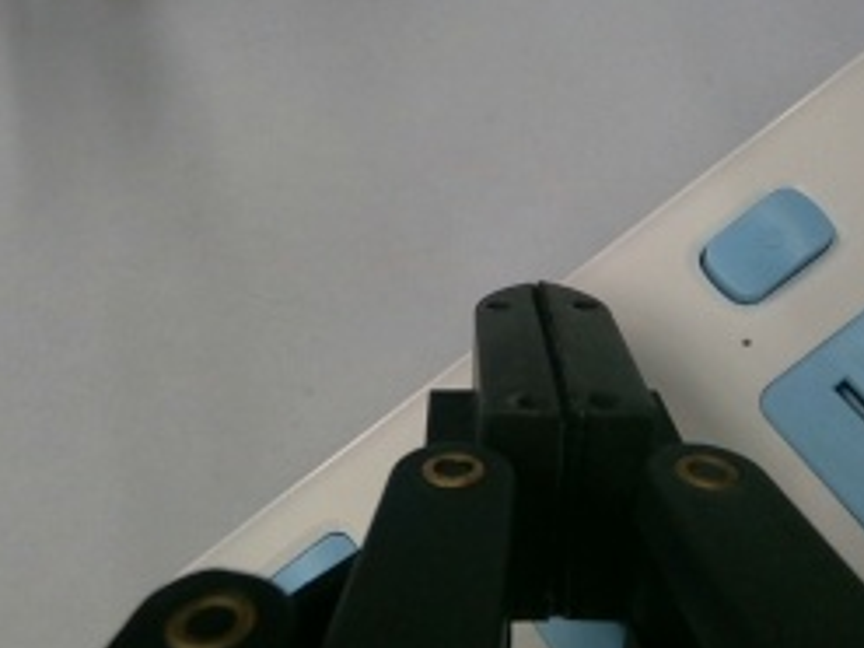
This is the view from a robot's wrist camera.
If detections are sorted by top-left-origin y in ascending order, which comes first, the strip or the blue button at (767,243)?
the blue button
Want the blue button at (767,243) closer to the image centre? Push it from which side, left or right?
right
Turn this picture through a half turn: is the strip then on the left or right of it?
left
